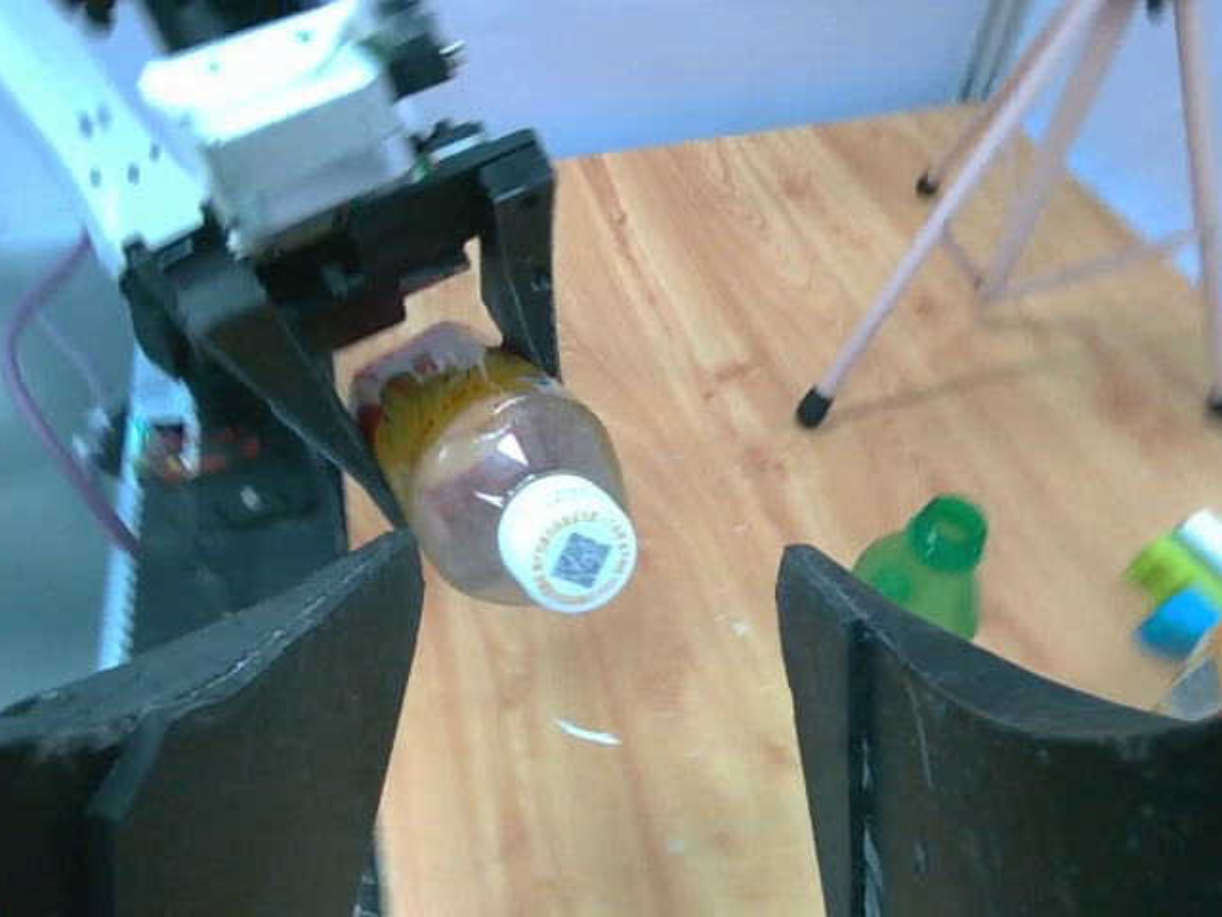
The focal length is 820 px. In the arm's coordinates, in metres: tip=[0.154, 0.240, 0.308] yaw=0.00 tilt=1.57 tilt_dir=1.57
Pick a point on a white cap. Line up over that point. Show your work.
White cap: pixel (568, 539)
Where the gripper would land: (666, 906)
Error right in the image ≈ -0.012 m
Error up in the image ≈ 0.028 m
Image right, in the arm's axes = (cos(yaw), sin(yaw)) = (cos(0.00), sin(0.00)) = (1.000, 0.000)
Image up, in the arm's axes = (-sin(yaw), cos(yaw)) = (0.000, 1.000)
Move = error right * image right + error up * image up = -0.012 * (1.000, 0.000) + 0.028 * (0.000, 1.000) = (-0.012, 0.028) m
Goal = tip + move = (0.154, 0.240) + (-0.012, 0.028) = (0.142, 0.268) m
Length of the move = sqrt((-0.012)^2 + 0.028^2) = 0.030 m
Lined up before the move (within 0.02 m)? 0.030 >= 0.02, so no
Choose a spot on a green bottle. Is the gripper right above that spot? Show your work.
Green bottle: pixel (915, 564)
Where the gripper would land: (666, 906)
Error right in the image ≈ 0.111 m
Error up in the image ≈ 0.101 m
Image right, in the arm's axes = (cos(yaw), sin(yaw)) = (cos(0.00), sin(0.00)) = (1.000, 0.000)
Image up, in the arm's axes = (-sin(yaw), cos(yaw)) = (0.000, 1.000)
Move = error right * image right + error up * image up = 0.111 * (1.000, 0.000) + 0.101 * (0.000, 1.000) = (0.111, 0.101) m
Goal = tip + move = (0.154, 0.240) + (0.111, 0.101) = (0.265, 0.341) m
Length of the move = sqrt(0.111^2 + 0.101^2) = 0.150 m
Lined up (within 0.02 m)? 0.150 >= 0.02, so no
